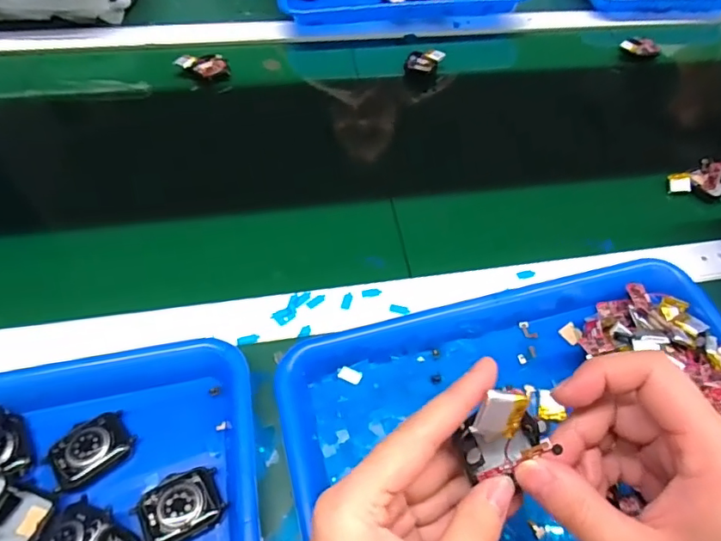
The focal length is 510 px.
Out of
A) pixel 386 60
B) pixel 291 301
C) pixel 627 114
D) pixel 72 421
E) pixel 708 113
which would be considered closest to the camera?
pixel 72 421

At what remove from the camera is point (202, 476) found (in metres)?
0.319

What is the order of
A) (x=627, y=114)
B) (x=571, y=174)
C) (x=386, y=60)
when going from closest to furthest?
1. (x=386, y=60)
2. (x=627, y=114)
3. (x=571, y=174)

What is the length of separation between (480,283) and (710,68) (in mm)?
1057

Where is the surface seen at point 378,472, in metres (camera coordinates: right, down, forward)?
(0.008, 0.078, 0.195)

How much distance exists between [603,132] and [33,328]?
4.822ft

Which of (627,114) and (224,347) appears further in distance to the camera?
(627,114)

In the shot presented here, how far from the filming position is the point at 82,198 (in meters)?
2.394

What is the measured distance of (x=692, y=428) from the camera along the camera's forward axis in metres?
0.180

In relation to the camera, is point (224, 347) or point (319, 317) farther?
point (319, 317)

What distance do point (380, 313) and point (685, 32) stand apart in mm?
1108

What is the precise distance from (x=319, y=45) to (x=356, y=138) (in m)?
0.451

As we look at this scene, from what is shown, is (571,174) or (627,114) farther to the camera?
(571,174)

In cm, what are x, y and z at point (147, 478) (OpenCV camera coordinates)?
(-13.0, 12.9, 32.7)

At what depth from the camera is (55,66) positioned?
698mm

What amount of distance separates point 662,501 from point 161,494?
268 millimetres

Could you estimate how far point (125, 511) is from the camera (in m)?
0.312

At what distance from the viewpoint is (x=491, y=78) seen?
1681 mm

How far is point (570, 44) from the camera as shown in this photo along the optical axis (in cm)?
68.4

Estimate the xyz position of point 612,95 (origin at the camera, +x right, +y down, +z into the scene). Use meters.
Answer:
(0.703, -0.486, 1.354)

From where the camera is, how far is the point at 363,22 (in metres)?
0.656

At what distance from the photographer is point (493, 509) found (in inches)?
8.08

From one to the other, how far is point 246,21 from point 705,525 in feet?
2.223
